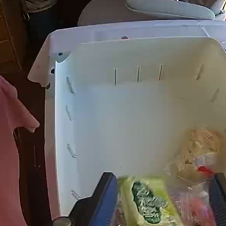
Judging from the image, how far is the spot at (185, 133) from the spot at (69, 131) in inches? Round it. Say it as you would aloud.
six inches
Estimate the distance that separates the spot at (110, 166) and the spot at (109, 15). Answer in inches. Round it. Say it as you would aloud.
twenty-eight inches
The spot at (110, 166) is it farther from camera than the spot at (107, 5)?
nope
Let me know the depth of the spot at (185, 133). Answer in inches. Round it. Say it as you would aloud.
twelve inches
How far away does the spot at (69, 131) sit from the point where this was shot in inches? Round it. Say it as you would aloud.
thirteen inches
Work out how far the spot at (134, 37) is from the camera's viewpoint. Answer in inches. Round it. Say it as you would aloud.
nineteen inches
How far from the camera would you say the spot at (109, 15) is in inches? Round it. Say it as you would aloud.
thirty-four inches
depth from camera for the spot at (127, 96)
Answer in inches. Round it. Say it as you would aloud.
fifteen inches
